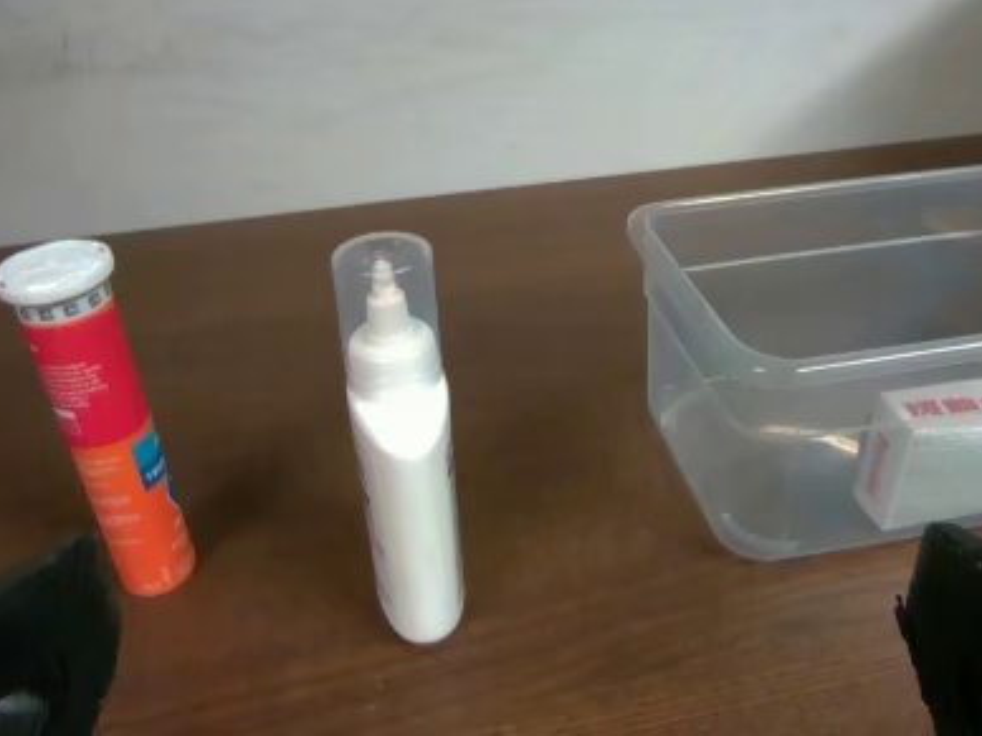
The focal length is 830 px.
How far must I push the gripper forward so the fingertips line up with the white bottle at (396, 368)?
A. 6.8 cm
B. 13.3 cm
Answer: B.
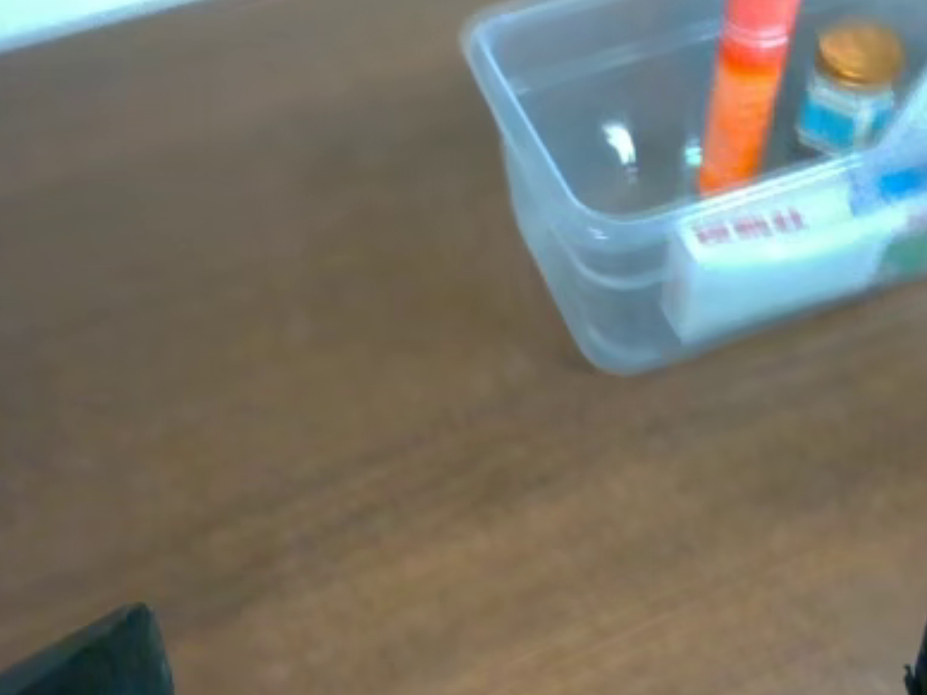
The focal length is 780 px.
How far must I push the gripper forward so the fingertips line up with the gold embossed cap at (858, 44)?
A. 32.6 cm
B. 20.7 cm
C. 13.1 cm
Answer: A.
